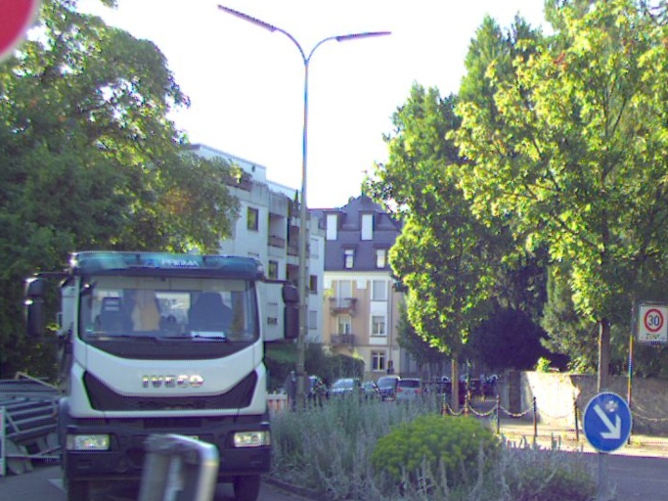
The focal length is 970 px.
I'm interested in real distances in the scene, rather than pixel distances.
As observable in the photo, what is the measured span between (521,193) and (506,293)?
19419 mm

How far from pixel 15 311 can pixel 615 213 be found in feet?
47.3

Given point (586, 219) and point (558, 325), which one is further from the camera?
point (558, 325)

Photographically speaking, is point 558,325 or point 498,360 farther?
point 498,360

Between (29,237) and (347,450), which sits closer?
(347,450)

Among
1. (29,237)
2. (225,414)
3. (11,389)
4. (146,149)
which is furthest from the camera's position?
(146,149)

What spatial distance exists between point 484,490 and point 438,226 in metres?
20.2

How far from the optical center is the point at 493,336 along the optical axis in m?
42.0

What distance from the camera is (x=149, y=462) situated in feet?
34.8

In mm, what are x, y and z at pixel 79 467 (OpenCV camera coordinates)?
(-2619, 2186, 10284)

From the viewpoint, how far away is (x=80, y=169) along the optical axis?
23.0 m

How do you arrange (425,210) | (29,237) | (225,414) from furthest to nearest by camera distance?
1. (425,210)
2. (29,237)
3. (225,414)

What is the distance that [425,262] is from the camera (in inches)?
1228

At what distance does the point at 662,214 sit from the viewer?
20485 millimetres

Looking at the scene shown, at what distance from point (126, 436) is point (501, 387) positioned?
2939cm

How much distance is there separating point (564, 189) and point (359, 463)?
12377 mm

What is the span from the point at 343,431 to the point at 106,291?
362 cm

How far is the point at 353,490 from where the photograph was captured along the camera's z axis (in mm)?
11476

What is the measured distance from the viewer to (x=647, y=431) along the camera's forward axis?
24074 mm

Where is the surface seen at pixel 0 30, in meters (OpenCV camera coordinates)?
(-0.83, -0.53, 2.65)

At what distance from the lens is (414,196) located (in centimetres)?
3201

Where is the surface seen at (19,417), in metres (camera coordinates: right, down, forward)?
(-5.17, 2.70, 16.59)

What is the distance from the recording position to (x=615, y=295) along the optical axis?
22419 millimetres
